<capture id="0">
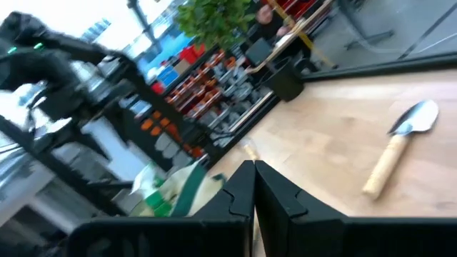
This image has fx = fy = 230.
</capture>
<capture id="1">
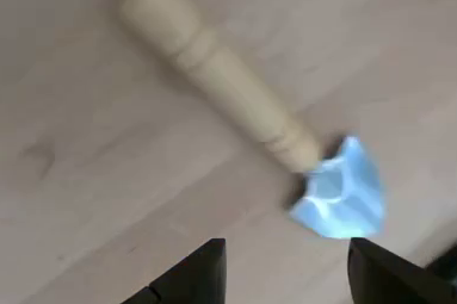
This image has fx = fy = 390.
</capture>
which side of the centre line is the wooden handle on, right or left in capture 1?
Left
